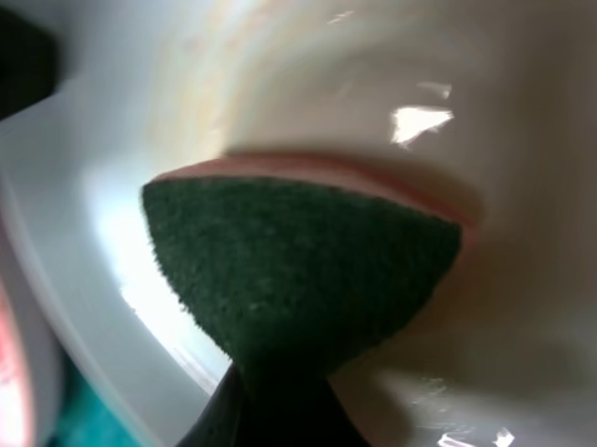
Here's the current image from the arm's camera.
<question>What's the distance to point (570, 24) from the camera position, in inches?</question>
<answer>2.6</answer>
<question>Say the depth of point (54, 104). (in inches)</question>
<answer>4.3</answer>
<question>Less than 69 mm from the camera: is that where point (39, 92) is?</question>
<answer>no</answer>
